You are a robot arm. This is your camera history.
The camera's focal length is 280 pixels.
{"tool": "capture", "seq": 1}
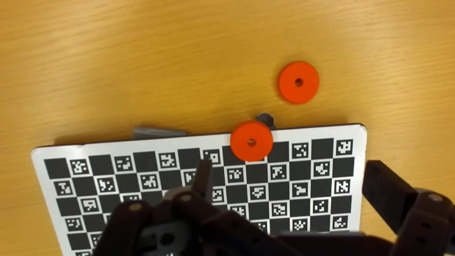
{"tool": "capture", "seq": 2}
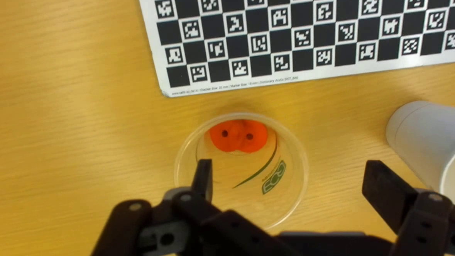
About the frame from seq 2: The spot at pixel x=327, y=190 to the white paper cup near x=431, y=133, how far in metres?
0.131 m
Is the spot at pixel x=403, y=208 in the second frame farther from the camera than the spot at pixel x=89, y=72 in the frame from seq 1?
nope
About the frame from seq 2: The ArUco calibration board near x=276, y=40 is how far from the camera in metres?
0.261 m
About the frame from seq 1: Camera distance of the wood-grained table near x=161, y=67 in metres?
0.258 m
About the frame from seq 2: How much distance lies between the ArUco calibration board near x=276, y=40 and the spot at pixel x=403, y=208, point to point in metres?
0.184 m
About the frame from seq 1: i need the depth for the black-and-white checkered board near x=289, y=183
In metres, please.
0.264 m
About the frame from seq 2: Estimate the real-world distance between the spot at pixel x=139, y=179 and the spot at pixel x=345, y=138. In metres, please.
0.236 m
